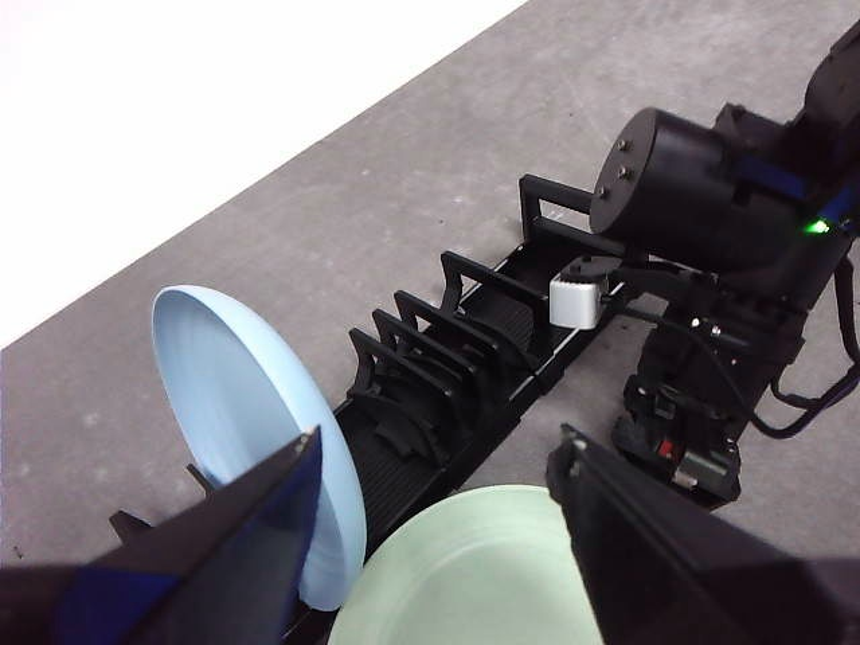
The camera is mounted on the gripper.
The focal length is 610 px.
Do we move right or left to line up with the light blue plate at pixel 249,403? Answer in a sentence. With the gripper as reference, the light blue plate at pixel 249,403 sits to the left.
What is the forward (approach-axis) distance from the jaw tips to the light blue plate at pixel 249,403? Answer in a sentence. Along where the gripper points, the separation between its tips and the light blue plate at pixel 249,403 is 22.8 cm.
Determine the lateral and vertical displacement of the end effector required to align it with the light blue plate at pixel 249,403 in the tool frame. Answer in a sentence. The in-plane displacement from the gripper axis to the light blue plate at pixel 249,403 amounts to 12.0 cm left and 11.0 cm down.
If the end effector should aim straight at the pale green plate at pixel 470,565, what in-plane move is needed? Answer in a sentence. Centering the claw on the pale green plate at pixel 470,565 means moving it 1.9 cm right and 20.5 cm down.
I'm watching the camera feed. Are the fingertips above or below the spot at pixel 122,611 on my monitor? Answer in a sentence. In the photo, the fingertips are above the spot at pixel 122,611.
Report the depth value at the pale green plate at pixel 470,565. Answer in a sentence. Judging by eye, the pale green plate at pixel 470,565 is 38.4 cm from the camera.
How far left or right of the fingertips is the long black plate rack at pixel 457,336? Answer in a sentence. I need to move sideways to line up with the long black plate rack at pixel 457,336, and the move is 1.2 cm right.
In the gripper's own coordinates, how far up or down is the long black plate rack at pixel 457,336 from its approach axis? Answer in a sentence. The TCP, moving up or down in the gripper frame to center on the long black plate rack at pixel 457,336, needs to go 8.4 cm down.
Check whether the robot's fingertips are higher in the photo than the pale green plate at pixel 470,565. Yes.
